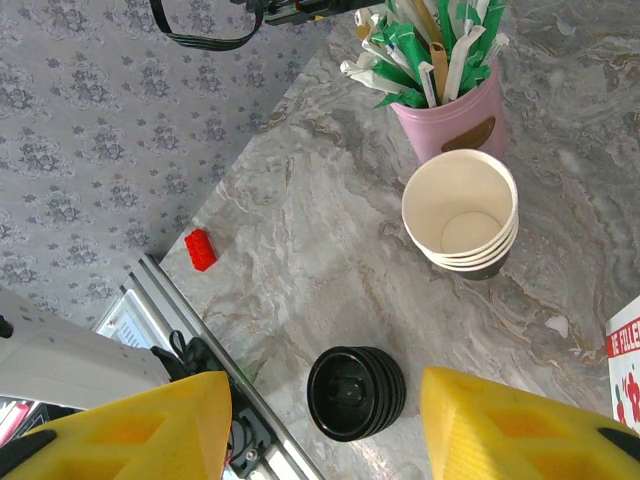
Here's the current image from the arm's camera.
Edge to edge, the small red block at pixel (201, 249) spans 4.0 cm.
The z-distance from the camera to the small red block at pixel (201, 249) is 61.5 cm.
